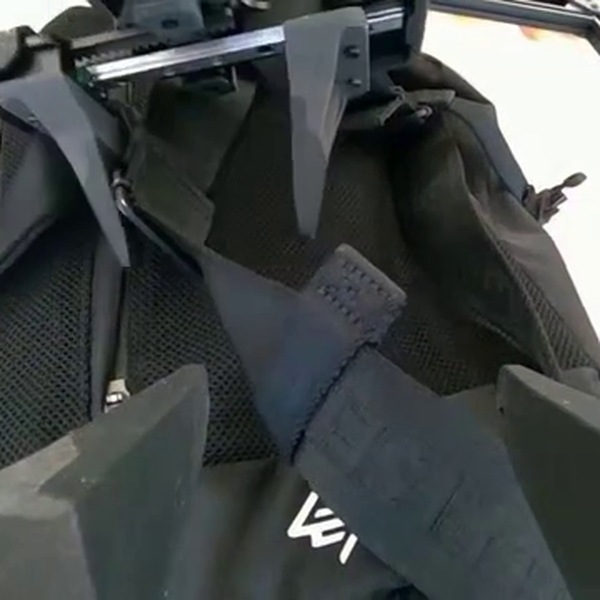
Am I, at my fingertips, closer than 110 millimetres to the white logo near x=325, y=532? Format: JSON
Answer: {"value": true}
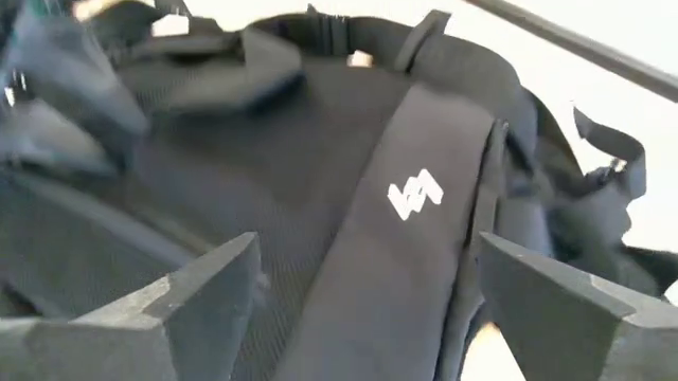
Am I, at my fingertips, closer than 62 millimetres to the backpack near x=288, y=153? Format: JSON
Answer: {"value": false}
